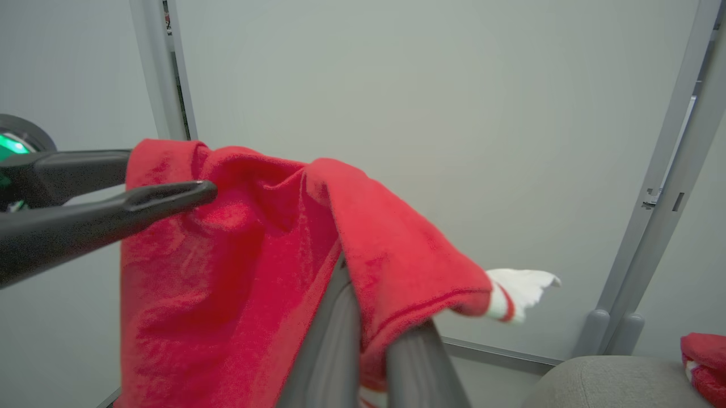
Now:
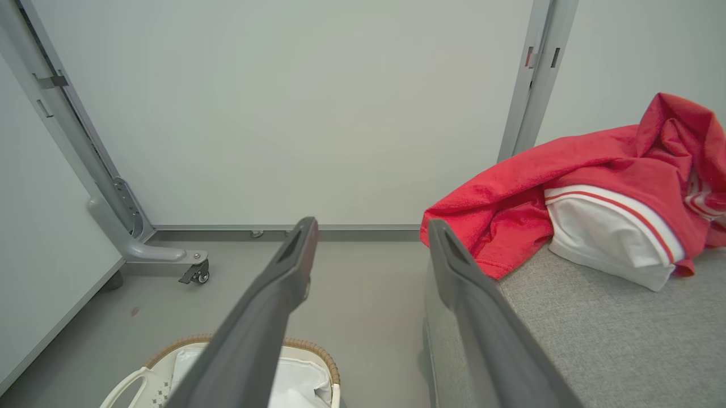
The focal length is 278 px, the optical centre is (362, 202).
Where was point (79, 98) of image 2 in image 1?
hidden
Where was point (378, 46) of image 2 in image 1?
[478, 167]
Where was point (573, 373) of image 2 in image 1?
out of view
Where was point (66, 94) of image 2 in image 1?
hidden
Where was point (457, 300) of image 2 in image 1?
on the gripper
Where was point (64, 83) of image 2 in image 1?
hidden
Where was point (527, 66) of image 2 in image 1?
[644, 205]
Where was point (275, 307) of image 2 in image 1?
on the gripper
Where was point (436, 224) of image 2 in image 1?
moved
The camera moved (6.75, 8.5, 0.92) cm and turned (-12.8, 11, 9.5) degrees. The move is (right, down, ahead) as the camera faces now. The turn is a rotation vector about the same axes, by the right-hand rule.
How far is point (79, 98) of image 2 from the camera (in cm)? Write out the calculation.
In image 1: hidden, so can't triangulate
Depth ≈ 60.0 cm
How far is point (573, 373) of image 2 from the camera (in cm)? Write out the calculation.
In image 1: out of view, so can't triangulate
Depth ≈ 19.3 cm
